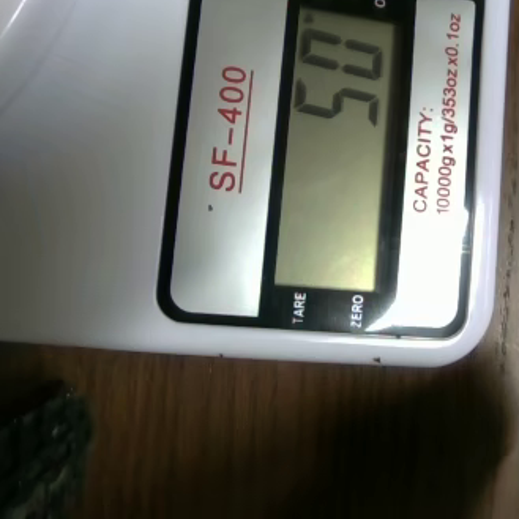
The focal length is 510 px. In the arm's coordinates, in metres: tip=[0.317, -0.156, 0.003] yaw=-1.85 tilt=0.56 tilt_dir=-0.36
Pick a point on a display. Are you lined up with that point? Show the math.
Display: at (344, 62)
Going straight down, the gripper lands at: (324, 400)
Error right in the image ≈ 0.003 m
Error up in the image ≈ 0.066 m
Image right, in the arm's axes = (cos(yaw), sin(yaw)) = (cos(-1.85), sin(-1.85)) = (-0.276, -0.961)
Image up, in the arm's axes = (-sin(yaw), cos(yaw)) = (0.961, -0.276)
Move = error right × image right + error up × image up = 0.003 × (-0.276, -0.961) + 0.066 × (0.961, -0.276) = (0.063, -0.021) m
Goal = tip + move = (0.317, -0.156) + (0.063, -0.021) = (0.380, -0.177) m
Distance to move = √(0.063² + (-0.021)²) = 0.066 m
Lined up (within 0.02 m)? 0.066 ≥ 0.02, so no
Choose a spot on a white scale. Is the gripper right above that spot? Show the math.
White scale: at (164, 141)
Going straight down, the gripper lands at: (324, 400)
Error right in the image ≈ -0.030 m
Error up in the image ≈ 0.050 m
Image right, in the arm's axes = (cos(yaw), sin(yaw)) = (cos(-1.85), sin(-1.85)) = (-0.276, -0.961)
Image up, in the arm's axes = (-sin(yaw), cos(yaw)) = (0.961, -0.276)
Move = error right × image right + error up × image up = -0.030 × (-0.276, -0.961) + 0.050 × (0.961, -0.276) = (0.056, 0.015) m
Goal = tip + move = (0.317, -0.156) + (0.056, 0.015) = (0.373, -0.141) m
Distance to move = √(0.056² + 0.015²) = 0.058 m
Lined up (within 0.02 m)? 0.058 ≥ 0.02, so no
